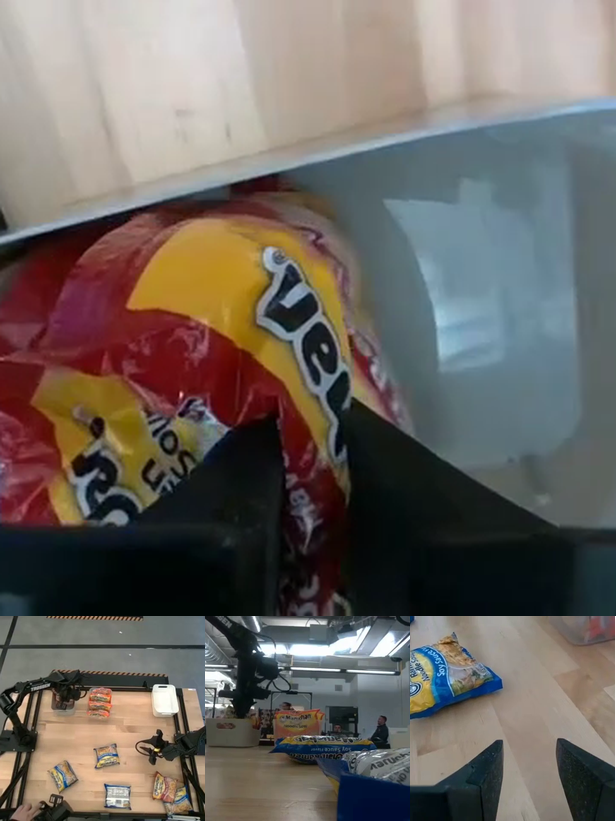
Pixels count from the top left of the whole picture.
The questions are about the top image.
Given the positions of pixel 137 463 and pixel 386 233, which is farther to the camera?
pixel 386 233

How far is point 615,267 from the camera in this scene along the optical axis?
0.172 m

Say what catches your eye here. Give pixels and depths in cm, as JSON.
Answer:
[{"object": "bin", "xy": [519, 223], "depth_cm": 16.9}, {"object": "dark red-and-yellow noodle packet", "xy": [125, 411], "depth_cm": 8.1}]

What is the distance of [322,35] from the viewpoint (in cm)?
15.3

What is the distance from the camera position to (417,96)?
15.7 centimetres

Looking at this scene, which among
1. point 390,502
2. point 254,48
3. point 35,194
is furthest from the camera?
point 35,194

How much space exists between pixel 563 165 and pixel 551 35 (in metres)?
0.034

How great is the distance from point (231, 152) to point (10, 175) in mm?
78

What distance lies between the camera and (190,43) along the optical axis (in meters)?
0.157

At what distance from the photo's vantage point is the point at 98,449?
0.265 ft

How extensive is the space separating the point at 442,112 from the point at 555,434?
4.53 inches

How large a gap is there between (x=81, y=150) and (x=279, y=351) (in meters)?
0.130

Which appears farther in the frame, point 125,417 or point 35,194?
point 35,194

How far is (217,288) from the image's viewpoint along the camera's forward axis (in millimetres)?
79

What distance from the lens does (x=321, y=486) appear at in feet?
0.262

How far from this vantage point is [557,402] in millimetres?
193

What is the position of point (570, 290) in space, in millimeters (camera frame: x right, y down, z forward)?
(78, -5, 176)

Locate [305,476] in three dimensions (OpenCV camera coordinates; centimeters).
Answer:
(-0.1, 2.4, 7.9)
